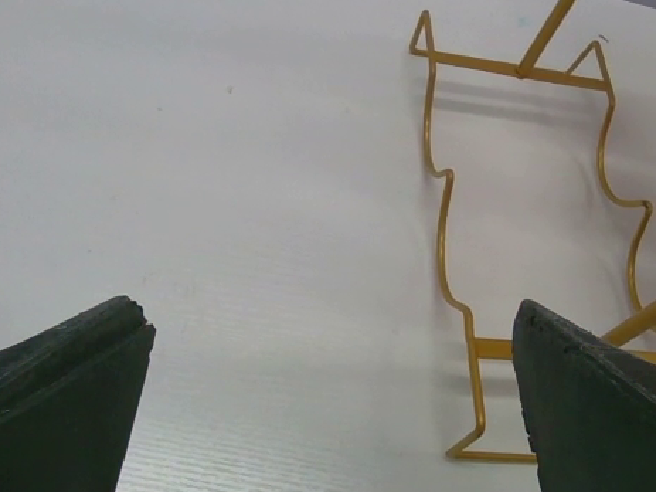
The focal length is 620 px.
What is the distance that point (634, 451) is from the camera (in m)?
0.084

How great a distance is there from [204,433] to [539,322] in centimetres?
25.9

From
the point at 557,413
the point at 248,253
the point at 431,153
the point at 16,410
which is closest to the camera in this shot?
the point at 16,410

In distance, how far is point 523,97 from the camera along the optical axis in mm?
526

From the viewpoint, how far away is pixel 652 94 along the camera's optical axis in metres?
0.559

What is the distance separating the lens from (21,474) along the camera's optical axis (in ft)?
0.312

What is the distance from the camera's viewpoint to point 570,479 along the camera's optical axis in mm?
108

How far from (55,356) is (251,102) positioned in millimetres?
385

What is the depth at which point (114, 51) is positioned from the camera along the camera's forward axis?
470 mm

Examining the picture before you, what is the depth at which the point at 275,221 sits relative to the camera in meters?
0.420

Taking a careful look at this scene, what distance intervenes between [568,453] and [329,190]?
0.343m

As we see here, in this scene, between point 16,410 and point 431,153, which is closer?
point 16,410

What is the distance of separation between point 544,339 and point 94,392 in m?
0.090

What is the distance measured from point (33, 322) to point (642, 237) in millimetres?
433

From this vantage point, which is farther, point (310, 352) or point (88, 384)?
point (310, 352)

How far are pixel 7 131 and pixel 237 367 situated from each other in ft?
0.747

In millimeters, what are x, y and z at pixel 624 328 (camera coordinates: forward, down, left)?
(330, 45, -162)

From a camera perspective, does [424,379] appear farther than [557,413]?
Yes

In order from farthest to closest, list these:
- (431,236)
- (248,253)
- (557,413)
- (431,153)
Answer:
(431,153) → (431,236) → (248,253) → (557,413)

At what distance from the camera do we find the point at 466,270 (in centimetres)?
42.7

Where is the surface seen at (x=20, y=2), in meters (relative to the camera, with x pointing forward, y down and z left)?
(0.479, -0.189, 0.239)

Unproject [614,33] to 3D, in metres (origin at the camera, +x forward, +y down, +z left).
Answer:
(0.595, -0.211, -0.284)

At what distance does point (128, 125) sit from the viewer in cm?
43.9
